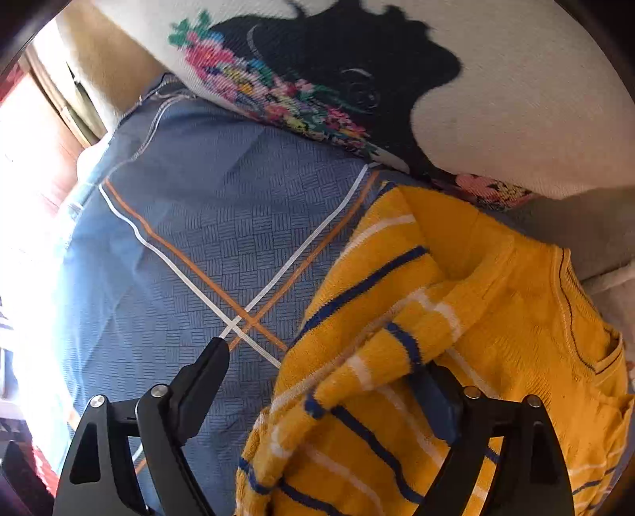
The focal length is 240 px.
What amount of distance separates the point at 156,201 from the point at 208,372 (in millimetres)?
150

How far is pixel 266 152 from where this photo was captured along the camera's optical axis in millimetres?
174

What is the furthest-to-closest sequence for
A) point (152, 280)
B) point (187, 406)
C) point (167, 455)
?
point (152, 280)
point (187, 406)
point (167, 455)

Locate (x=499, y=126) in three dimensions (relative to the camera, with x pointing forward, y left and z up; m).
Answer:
(0.075, -0.088, 0.069)

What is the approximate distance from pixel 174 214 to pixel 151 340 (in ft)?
0.305

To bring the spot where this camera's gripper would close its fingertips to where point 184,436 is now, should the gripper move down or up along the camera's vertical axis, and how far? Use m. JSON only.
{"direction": "down", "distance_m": 0.020}

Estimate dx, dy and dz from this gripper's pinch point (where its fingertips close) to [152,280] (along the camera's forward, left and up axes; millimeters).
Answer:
(16, 114, 31)

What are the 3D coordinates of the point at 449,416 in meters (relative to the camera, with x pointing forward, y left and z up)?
(0.062, -0.046, -0.049)

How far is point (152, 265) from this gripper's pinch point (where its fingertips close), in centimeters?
12.6

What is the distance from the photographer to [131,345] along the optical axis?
13.0cm

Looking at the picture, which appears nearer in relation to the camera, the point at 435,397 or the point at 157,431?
the point at 157,431

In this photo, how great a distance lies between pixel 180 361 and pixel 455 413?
0.482 feet

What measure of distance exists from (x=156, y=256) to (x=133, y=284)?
1.11 inches

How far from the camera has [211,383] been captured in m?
0.089

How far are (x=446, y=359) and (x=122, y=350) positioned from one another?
20.0 centimetres

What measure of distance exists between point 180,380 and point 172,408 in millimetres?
14

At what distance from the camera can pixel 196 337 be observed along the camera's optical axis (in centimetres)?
13.5

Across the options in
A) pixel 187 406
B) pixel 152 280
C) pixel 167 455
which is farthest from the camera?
pixel 152 280

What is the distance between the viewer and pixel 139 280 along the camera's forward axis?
0.474 feet

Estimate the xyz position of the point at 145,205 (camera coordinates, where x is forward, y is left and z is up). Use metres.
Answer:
(0.163, 0.140, 0.055)

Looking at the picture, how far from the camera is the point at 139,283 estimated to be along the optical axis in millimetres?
144

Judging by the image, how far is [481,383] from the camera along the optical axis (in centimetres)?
8.8

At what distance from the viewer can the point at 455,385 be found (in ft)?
0.238

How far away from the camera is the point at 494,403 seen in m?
0.061

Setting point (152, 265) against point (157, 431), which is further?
point (152, 265)

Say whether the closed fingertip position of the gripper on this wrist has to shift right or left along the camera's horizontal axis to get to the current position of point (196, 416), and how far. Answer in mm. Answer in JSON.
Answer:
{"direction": "left", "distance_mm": 45}
